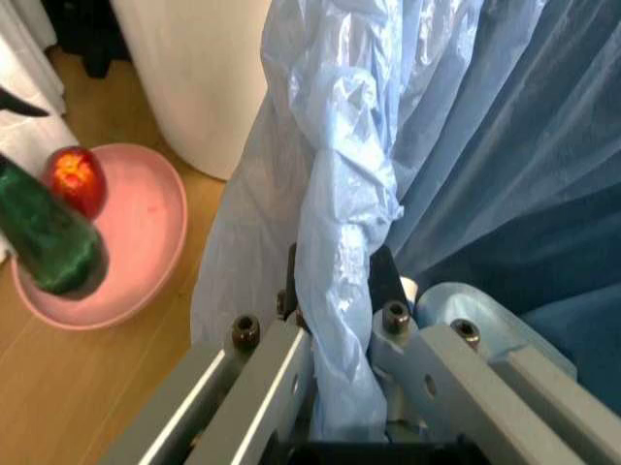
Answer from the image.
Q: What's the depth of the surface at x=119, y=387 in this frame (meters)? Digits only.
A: 0.382
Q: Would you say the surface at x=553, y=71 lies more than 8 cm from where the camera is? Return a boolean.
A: True
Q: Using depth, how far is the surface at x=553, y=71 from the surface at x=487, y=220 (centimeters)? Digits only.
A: 8.0
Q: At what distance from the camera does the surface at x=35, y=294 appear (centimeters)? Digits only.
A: 38.6
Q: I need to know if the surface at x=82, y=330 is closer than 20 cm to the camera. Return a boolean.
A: False
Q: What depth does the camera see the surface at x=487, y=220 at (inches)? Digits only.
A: 8.9
